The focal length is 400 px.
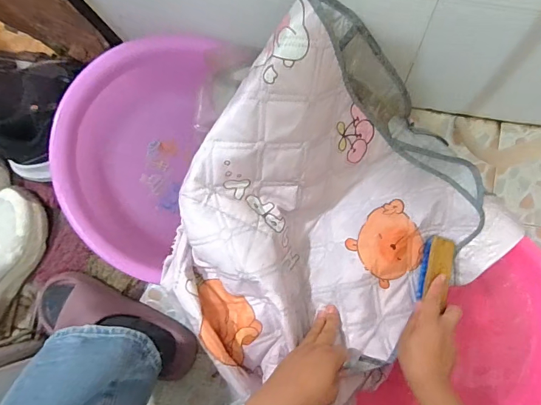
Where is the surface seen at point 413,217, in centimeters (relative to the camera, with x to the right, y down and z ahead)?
(20.6, 2.2, 54.5)

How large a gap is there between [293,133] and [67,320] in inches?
17.89

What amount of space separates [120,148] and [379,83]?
0.40m

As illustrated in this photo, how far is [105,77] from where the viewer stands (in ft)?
1.84

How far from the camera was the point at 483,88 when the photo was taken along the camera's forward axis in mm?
573

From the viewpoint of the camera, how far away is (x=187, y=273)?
1.780 ft

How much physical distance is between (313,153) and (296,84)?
0.323ft

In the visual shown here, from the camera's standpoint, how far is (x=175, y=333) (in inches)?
27.53

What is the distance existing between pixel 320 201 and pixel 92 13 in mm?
402

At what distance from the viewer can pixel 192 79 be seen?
0.68 meters

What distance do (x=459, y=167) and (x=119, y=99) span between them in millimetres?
509

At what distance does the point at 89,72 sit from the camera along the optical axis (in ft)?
1.78

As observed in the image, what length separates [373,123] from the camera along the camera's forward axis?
56.5cm

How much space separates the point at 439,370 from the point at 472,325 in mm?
203

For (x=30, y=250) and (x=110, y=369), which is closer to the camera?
(x=110, y=369)

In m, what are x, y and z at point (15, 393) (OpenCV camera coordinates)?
(-0.272, 0.210, 0.485)

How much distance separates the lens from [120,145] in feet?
2.14

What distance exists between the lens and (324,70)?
1.507 feet

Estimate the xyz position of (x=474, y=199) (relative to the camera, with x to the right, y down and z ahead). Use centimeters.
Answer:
(29.2, -0.5, 53.2)

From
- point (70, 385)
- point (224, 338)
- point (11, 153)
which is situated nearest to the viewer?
point (70, 385)

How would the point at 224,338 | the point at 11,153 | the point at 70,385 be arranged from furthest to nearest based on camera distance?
the point at 11,153, the point at 224,338, the point at 70,385

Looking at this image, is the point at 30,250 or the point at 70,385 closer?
the point at 70,385

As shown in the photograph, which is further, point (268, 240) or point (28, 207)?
point (28, 207)
